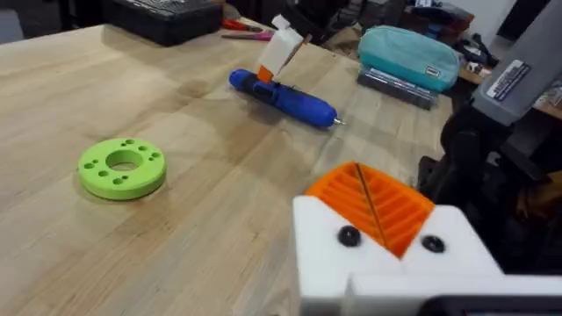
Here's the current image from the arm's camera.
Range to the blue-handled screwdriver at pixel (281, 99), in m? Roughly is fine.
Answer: 0.55 m
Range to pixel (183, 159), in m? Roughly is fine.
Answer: 0.41 m
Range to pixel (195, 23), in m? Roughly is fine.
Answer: 0.72 m
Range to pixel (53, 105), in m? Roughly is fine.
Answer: 0.43 m
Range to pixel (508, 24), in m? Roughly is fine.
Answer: 1.77 m
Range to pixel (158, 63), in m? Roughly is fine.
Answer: 0.61 m
